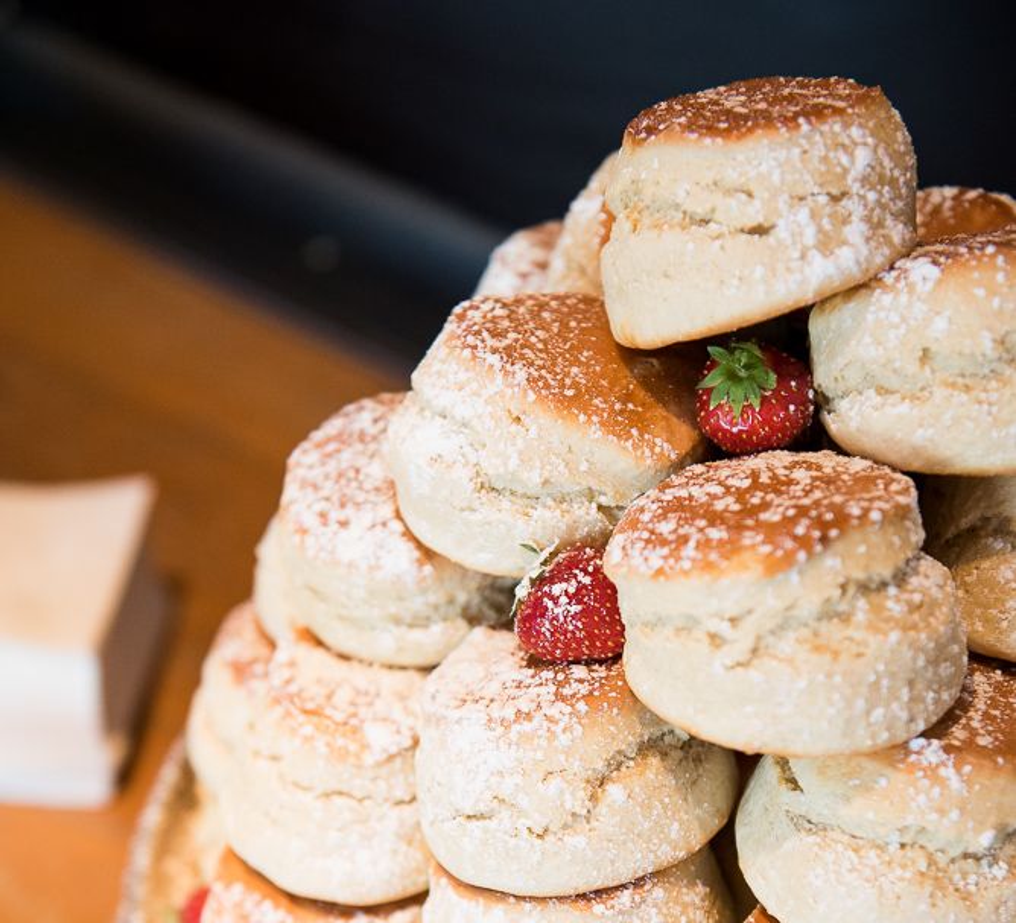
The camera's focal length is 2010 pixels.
Planning a pinch grasp on the red strawberry @ (753, 397): how wide is it? 1.0 in
Give your best guess for how wide the scone @ (787, 604) is. 2.4 in
So how far away from us is the strawberry stem @ (738, 376) in this picture? 17.3 in
need width of the strawberry stem @ (738, 376) 0.7 in
